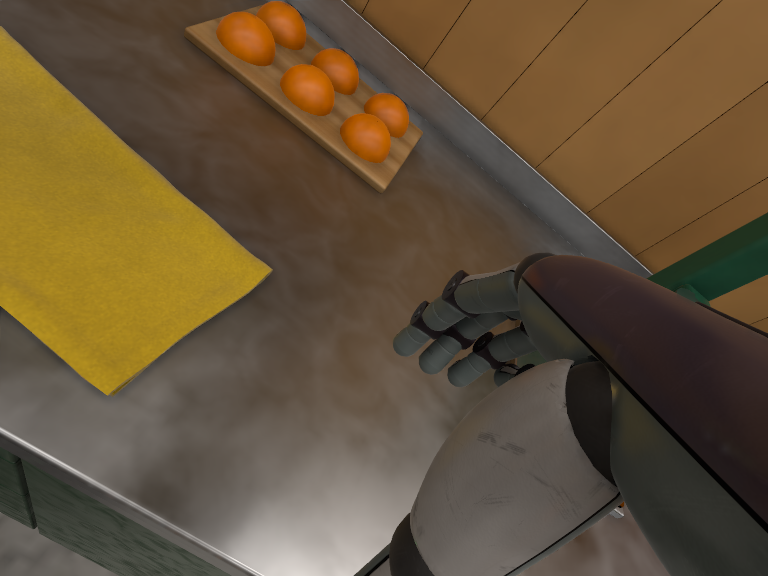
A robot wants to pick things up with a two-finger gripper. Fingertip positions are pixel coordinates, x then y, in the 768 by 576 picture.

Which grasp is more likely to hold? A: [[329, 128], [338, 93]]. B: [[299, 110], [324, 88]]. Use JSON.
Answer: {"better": "B", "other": "slips"}

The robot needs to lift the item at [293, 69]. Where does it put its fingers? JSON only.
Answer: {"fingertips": [[275, 75], [337, 109]]}

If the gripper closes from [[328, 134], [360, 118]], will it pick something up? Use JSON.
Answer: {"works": false, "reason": "slips"}

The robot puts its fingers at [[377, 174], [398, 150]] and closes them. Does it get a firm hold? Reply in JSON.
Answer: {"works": false, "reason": "misses"}

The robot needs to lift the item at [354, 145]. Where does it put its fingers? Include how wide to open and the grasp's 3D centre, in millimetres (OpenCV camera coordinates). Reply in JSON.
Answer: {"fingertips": [[346, 114], [376, 165]], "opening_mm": 89, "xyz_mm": [-30, -195, 557]}

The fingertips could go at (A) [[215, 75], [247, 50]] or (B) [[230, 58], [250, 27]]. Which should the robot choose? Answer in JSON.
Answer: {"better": "B", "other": "finger_hits_object"}

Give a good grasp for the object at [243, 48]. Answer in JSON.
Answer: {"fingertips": [[210, 22], [281, 58]]}

